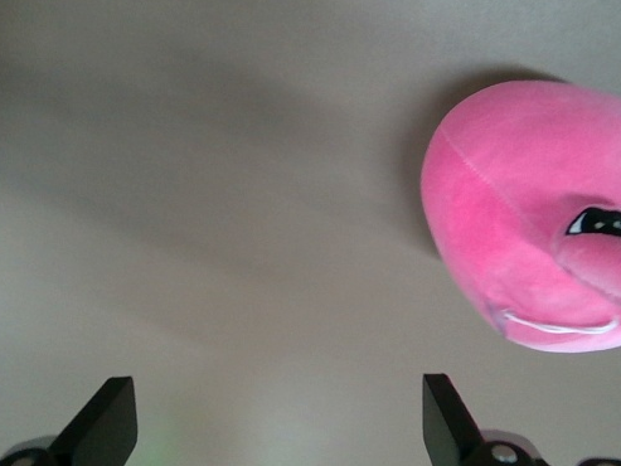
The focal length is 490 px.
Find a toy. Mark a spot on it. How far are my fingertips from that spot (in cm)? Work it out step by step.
Where the fingertips would meet: at (279, 383), depth ~ 16.4 cm
Toy: at (535, 218), depth ~ 25.0 cm
Ahead = object depth - fingertip depth = 25.0 - 16.4 = 8.6 cm
Right of the fingertips ~ 12.6 cm
Down from the fingertips ~ -5.3 cm
Total distance = sqrt(ahead**2 + right**2 + down**2) = sqrt(8.6**2 + 12.6**2 + (-5.3)**2) = 16.1 cm
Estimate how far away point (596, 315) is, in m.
0.253
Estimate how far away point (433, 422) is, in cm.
13.4
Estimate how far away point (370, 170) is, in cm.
38.2
